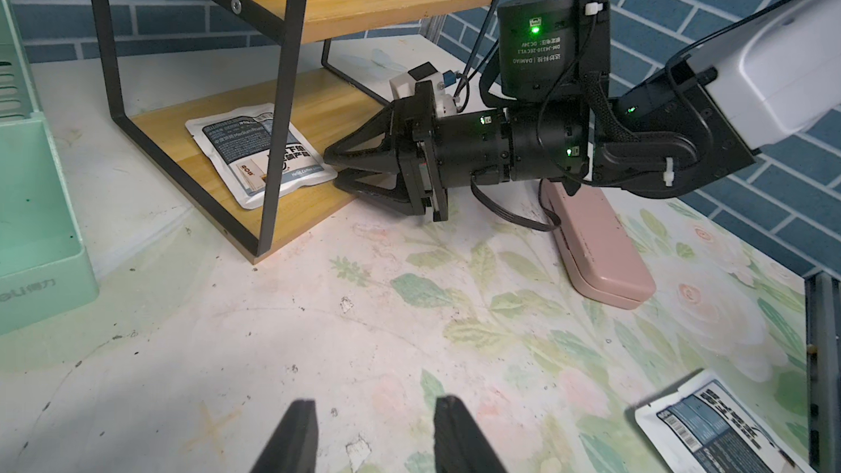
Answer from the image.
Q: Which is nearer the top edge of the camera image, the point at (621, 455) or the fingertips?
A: The fingertips are nearer the top of the camera image than the point at (621, 455).
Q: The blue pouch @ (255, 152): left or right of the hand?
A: Going by the photo, left.
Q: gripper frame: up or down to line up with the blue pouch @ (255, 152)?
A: Move down.
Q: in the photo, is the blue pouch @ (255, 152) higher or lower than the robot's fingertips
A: In the photo, the blue pouch @ (255, 152) appears higher than the robot's fingertips.
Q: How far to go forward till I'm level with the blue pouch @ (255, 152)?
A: Approximately 25.9 cm.
